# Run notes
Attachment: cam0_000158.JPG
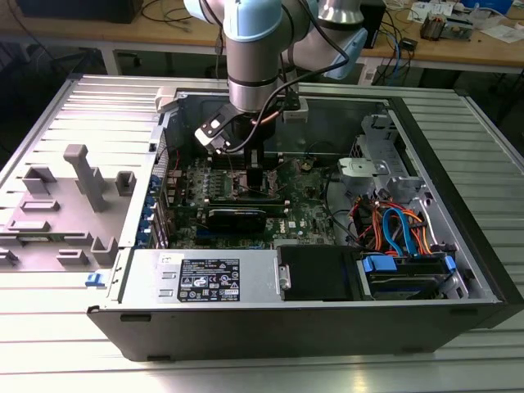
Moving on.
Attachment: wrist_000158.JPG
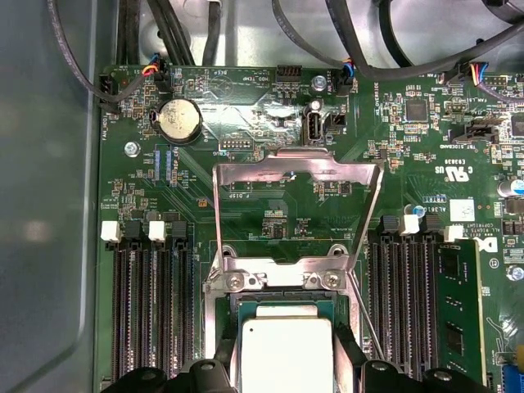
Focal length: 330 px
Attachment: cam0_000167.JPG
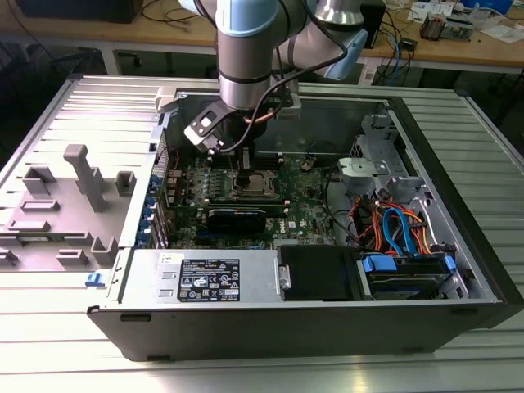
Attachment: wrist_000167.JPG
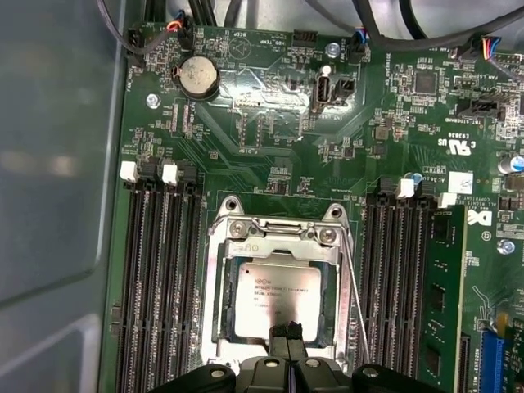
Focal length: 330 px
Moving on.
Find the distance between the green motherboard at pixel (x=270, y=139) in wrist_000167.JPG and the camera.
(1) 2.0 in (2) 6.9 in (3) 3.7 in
(2)

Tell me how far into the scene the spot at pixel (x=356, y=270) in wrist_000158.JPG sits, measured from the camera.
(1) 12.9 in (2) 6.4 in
(2)

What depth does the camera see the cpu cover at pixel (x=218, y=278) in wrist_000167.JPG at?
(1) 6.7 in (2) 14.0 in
(1)

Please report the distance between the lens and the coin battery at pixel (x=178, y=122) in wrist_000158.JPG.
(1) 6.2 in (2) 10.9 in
(1)

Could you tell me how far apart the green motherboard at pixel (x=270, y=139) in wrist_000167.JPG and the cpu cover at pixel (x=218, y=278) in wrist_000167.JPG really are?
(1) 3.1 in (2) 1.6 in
(1)

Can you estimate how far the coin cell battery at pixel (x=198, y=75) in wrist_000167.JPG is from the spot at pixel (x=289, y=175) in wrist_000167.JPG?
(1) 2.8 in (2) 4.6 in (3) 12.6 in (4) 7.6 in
(1)

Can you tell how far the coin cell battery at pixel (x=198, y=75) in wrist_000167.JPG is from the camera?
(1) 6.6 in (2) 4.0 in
(1)

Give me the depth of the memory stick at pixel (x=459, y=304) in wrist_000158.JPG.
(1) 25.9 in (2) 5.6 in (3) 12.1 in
(2)

